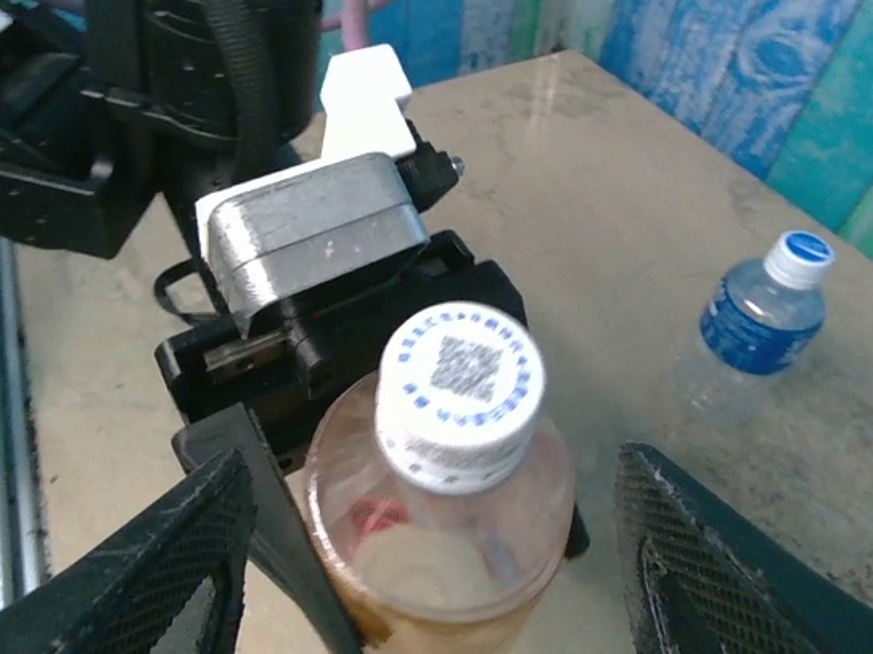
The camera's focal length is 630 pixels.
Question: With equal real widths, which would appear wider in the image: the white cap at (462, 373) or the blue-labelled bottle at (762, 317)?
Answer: the white cap

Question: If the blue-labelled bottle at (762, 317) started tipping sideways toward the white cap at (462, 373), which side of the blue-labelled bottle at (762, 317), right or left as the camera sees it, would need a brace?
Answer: left

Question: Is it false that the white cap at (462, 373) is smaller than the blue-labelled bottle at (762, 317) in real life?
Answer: no

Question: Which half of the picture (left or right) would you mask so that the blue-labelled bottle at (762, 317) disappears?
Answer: right

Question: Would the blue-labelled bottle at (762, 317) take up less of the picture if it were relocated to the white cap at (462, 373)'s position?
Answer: no

